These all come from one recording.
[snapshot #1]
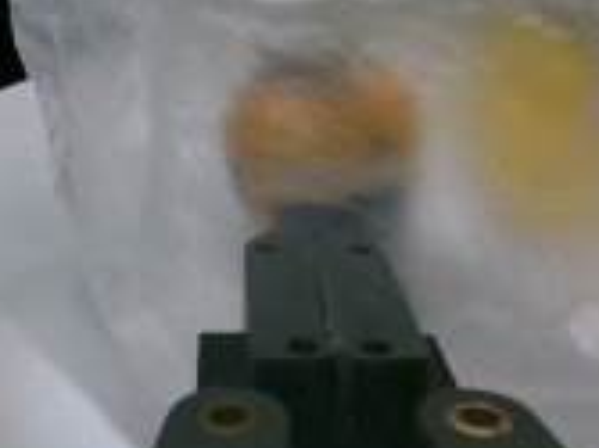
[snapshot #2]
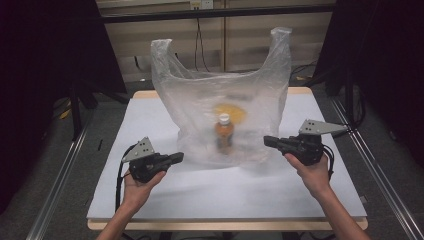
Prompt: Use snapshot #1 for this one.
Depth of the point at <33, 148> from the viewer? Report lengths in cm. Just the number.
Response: 50.8

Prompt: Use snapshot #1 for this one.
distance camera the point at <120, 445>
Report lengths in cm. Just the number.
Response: 29.9

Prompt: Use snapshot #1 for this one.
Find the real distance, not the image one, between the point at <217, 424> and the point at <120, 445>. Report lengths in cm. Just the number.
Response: 24.6

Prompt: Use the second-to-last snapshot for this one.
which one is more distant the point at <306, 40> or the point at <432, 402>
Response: point at <306, 40>

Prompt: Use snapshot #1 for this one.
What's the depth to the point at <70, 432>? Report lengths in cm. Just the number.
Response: 30.6

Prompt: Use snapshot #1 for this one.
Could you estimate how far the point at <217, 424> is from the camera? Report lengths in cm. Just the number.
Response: 7.1

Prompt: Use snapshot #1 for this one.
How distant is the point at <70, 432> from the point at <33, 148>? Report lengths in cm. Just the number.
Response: 25.7

